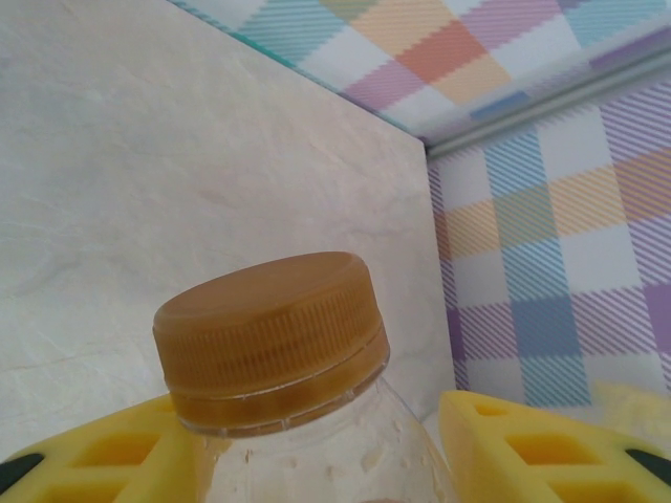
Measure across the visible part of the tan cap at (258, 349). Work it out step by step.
Physical size ≈ 3.9 cm
Opposite edges: (165, 376), (379, 316)
Size in the image = √((379 - 165)² + (376 - 316)²) = 222 px
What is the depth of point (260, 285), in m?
0.077
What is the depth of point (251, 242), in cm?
39.4
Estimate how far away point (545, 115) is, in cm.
62.8
